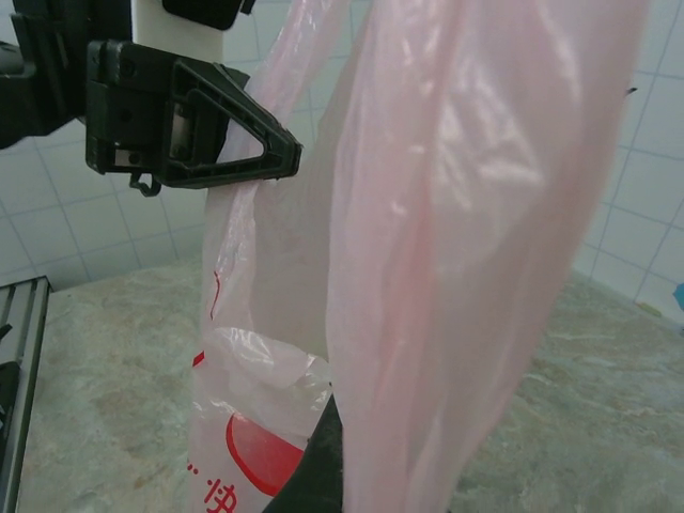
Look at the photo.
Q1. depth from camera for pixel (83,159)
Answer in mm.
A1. 626mm from the camera.

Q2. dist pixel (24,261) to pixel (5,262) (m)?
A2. That's roughly 0.023m.

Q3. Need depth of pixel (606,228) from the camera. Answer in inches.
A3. I'd estimate 23.6in.

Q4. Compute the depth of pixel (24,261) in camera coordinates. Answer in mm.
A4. About 647mm.

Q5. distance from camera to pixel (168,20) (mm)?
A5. Pixel (168,20) sits about 212mm away.

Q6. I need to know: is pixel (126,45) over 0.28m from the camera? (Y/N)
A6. N

